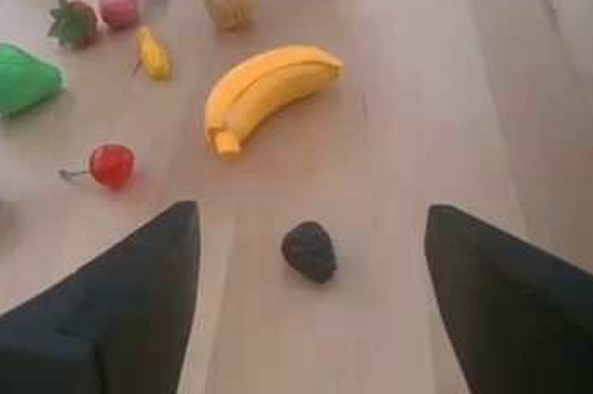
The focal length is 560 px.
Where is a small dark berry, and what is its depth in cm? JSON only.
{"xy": [307, 245], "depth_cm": 25.5}
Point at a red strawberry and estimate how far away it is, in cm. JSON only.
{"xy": [74, 14], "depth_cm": 43.8}
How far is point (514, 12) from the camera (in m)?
0.38
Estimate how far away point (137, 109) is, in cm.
38.2
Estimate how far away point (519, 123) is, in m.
0.31
